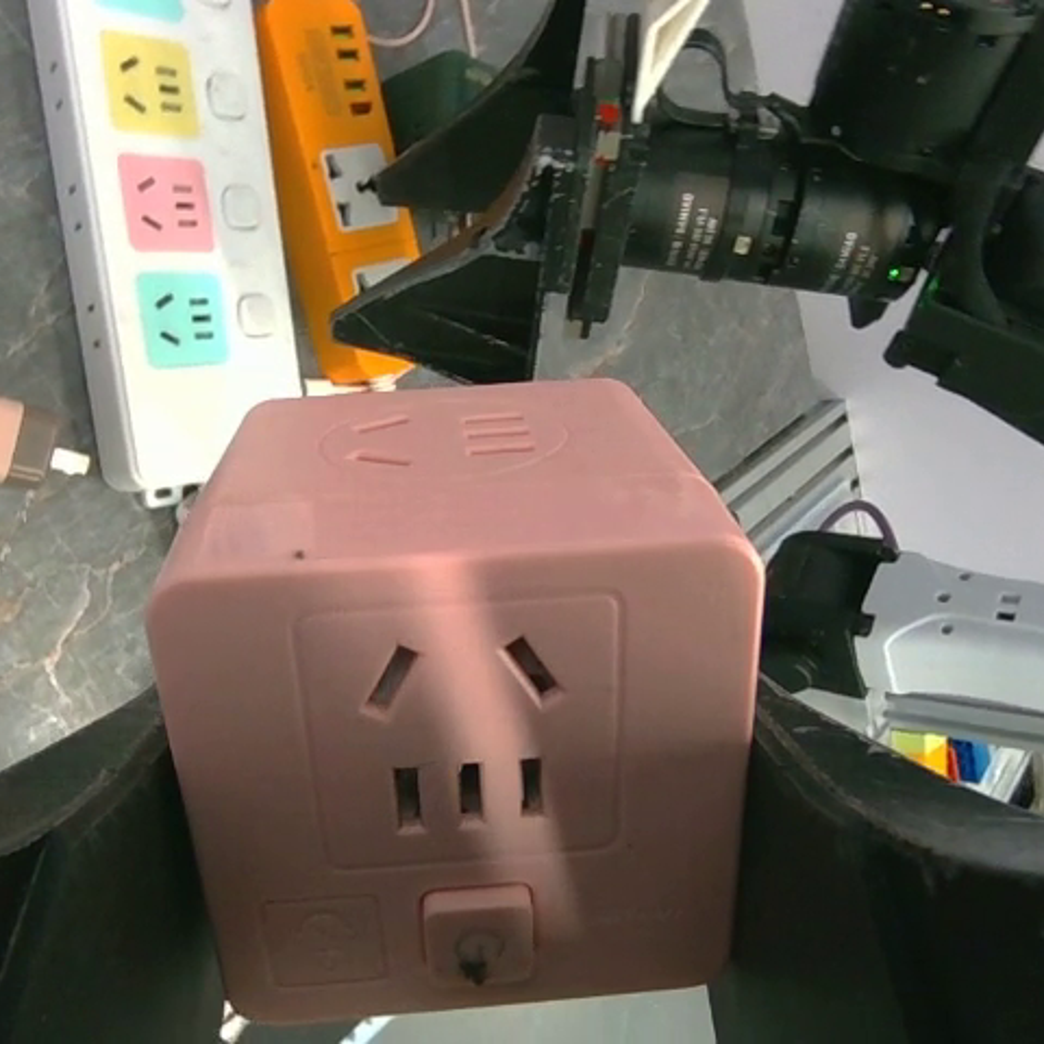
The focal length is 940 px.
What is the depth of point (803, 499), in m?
0.757
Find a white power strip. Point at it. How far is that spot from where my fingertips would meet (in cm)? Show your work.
Where the fingertips would meet: pixel (468, 642), depth ≈ 14.9 cm
White power strip: pixel (148, 64), depth ≈ 33.7 cm
Ahead = object depth − fingertip depth = 33.7 − 14.9 = 18.8 cm
Right of the fingertips ≈ -11.8 cm
Down from the fingertips ≈ -18.5 cm
Straight-line distance = √(ahead² + right² + down²) = √(18.8² + (-11.8)² + (-18.5)²) = 28.9 cm
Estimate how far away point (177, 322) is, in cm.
34.7
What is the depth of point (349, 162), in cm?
39.8
